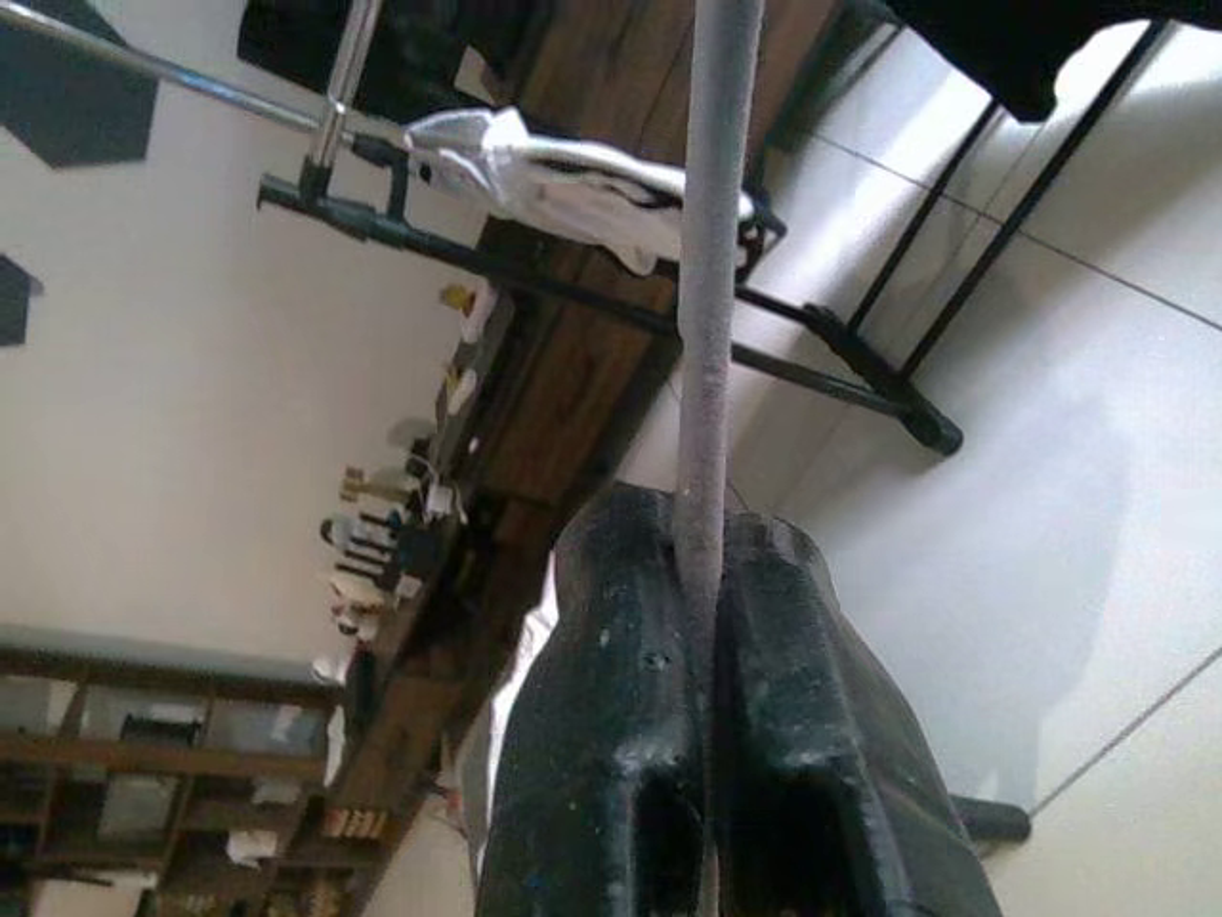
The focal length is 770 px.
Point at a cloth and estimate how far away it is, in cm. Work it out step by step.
Pixel: (575, 190)
Opposite edges: (530, 224), (561, 139)
Apparent size = √((561 - 530)² + (224 - 139)²) = 90 px
Real size ≈ 8.4 cm
Depth = focal length · real size / apparent size = 770 · 8.4 / 90 = 71.9 cm
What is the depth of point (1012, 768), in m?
0.83
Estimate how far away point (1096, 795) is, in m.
0.76
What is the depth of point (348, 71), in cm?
65.2
